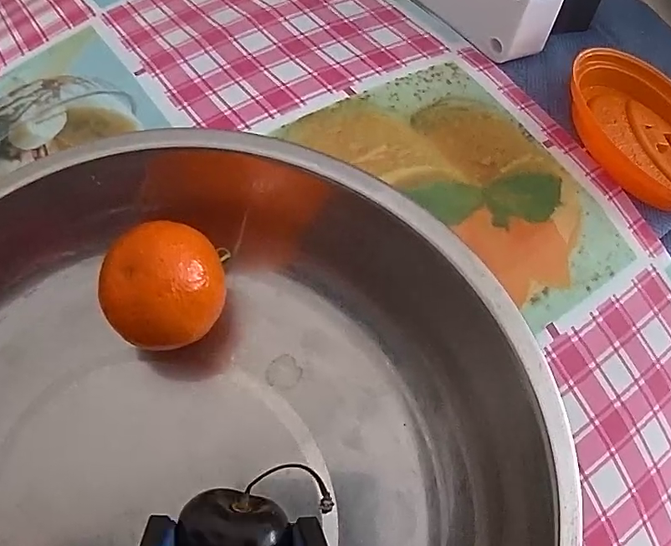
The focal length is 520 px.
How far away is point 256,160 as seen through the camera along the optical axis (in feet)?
0.488

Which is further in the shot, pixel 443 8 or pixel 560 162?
pixel 443 8

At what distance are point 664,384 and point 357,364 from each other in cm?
11.5

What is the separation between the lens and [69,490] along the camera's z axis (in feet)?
0.429

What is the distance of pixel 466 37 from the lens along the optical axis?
230 mm

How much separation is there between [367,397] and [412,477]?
0.027 m

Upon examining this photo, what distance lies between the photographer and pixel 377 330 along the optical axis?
0.502ft

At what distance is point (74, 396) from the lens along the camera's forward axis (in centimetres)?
14.4

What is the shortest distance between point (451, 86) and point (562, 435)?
6.04 inches

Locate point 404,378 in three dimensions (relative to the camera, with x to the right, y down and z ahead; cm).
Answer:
(2.1, 3.0, 14.8)

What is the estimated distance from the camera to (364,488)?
0.450 ft

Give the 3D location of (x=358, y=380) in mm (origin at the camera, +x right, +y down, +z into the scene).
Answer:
(7, 31, 150)

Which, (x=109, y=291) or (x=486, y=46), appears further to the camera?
(x=486, y=46)

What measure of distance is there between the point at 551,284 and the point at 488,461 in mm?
71

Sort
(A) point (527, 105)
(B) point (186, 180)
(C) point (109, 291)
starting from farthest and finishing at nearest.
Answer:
(A) point (527, 105) → (B) point (186, 180) → (C) point (109, 291)

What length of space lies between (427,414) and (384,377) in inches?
0.66

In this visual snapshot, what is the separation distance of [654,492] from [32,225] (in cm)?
22.7

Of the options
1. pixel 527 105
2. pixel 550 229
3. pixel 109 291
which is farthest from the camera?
pixel 527 105

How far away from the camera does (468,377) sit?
136mm

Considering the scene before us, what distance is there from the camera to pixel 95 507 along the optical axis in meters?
0.129

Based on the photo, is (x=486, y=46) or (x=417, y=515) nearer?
(x=417, y=515)

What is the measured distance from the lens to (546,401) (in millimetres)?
119

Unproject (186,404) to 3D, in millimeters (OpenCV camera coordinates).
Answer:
(-44, 39, 146)
